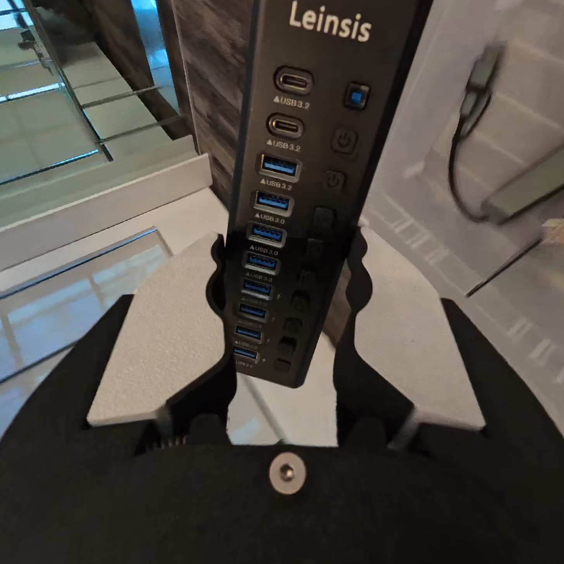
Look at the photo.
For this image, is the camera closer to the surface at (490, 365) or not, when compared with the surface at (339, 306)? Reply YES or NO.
YES.
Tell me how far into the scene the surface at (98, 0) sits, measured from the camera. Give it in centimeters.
360.9 cm.
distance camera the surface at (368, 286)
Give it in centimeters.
9.5 cm.
